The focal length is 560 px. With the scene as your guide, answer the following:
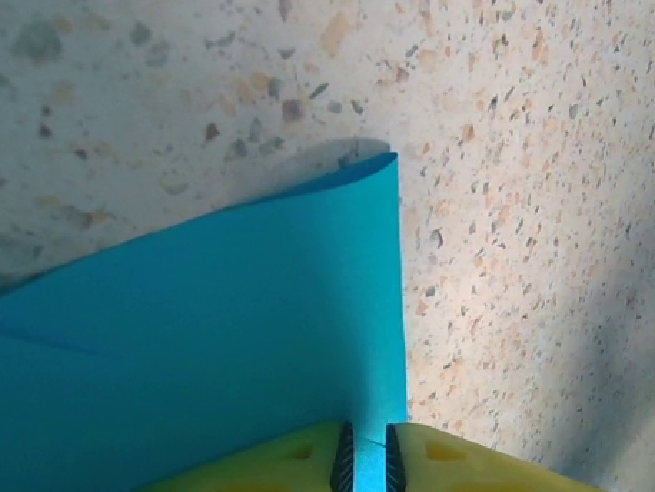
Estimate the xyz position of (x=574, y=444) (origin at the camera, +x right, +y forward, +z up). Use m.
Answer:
(0.094, 0.205, -0.075)

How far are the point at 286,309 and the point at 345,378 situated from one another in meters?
0.019

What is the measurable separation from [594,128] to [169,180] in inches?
4.52

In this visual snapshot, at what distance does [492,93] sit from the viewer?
100 mm

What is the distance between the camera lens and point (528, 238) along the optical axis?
127 millimetres

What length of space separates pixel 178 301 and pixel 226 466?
0.081 feet

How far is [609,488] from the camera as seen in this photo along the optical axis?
27.7 cm

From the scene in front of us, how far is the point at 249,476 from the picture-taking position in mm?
71

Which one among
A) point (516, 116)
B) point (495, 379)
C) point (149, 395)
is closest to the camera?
point (149, 395)

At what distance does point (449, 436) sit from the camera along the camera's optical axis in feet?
0.266

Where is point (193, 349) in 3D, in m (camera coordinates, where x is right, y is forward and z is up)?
(-0.016, 0.068, -0.012)

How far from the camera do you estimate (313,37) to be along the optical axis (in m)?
0.069

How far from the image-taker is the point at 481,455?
2.95 inches

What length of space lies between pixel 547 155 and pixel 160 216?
92 millimetres

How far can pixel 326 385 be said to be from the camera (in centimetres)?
8.6

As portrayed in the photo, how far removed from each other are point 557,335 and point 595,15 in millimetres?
87

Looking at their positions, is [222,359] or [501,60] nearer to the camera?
[222,359]

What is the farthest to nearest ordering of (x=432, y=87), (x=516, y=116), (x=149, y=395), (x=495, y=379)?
(x=495, y=379) → (x=516, y=116) → (x=432, y=87) → (x=149, y=395)

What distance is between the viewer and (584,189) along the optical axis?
142 millimetres

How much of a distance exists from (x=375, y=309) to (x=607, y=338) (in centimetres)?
14.4

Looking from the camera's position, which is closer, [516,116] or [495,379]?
[516,116]

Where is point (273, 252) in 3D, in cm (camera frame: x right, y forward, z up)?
(-0.7, 7.2, -0.1)
